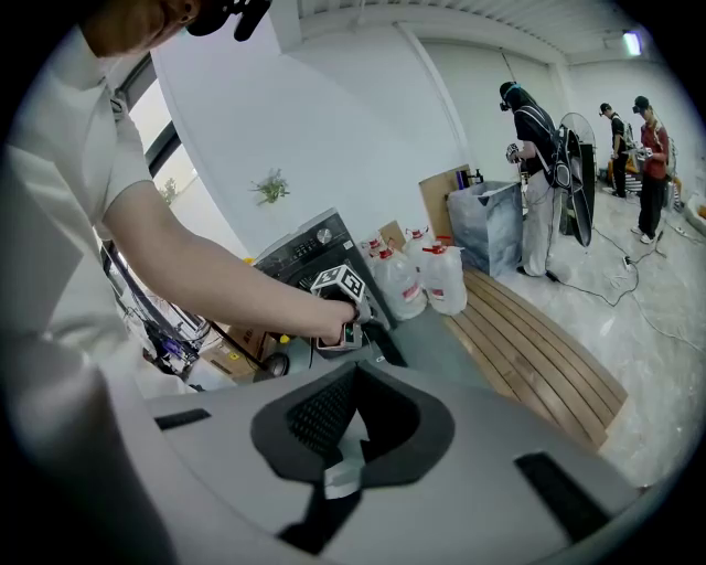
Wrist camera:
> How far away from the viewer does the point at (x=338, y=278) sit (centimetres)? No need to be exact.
31 cm
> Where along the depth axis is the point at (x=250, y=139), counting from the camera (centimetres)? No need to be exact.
99 cm
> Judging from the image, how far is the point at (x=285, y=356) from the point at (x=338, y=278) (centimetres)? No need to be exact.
139 cm
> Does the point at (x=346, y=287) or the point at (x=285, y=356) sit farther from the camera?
The point at (x=285, y=356)
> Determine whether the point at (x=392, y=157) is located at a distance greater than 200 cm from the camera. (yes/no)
No
